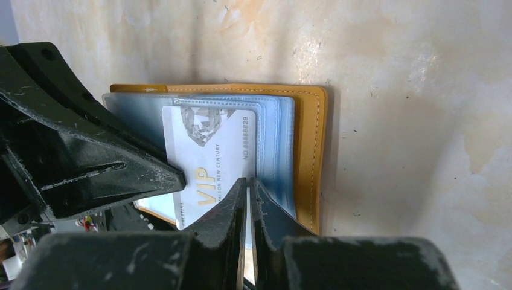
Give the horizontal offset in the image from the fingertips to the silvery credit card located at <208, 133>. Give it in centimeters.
left 2.3 cm
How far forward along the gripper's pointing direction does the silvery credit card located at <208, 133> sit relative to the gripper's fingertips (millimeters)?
20 mm
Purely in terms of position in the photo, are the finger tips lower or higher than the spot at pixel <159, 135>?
lower
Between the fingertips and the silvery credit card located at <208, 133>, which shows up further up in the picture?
the silvery credit card located at <208, 133>
